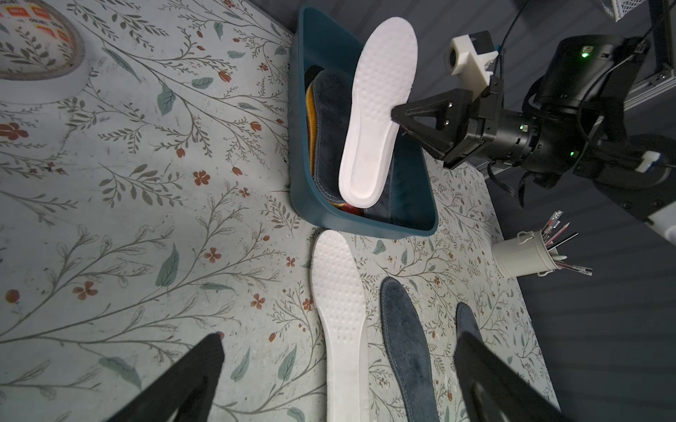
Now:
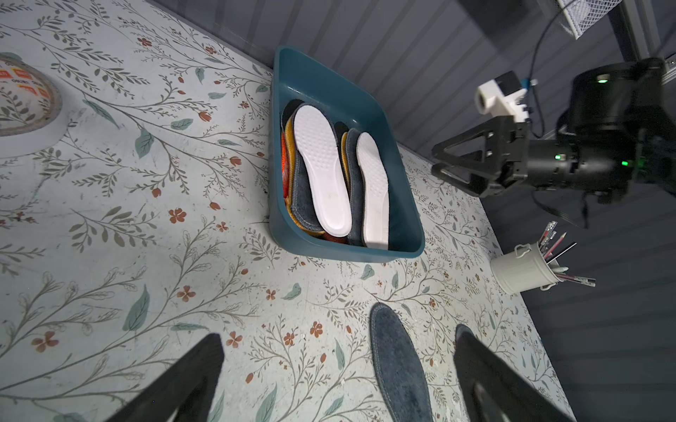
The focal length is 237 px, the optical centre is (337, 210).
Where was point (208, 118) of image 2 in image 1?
[228, 79]
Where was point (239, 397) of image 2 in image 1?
[263, 353]
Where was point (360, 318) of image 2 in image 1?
[371, 289]
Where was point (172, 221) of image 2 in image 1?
[197, 183]
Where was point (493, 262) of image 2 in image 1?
[494, 247]
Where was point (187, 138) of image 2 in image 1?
[208, 98]
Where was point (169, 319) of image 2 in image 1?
[198, 278]
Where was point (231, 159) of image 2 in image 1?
[252, 124]
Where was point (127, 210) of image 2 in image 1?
[153, 168]
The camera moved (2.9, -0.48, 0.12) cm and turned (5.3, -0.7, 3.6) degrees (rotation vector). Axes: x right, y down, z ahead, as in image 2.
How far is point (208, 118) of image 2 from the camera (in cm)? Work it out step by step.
Same point in image 1: (228, 79)
Lens distortion: small, but non-square pixels can throw off triangulation
Estimated depth ≈ 32.9 cm
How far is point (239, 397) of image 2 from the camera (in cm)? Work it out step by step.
Same point in image 1: (263, 353)
Lens distortion: small, but non-square pixels can throw off triangulation
Estimated depth ≈ 21.2 cm
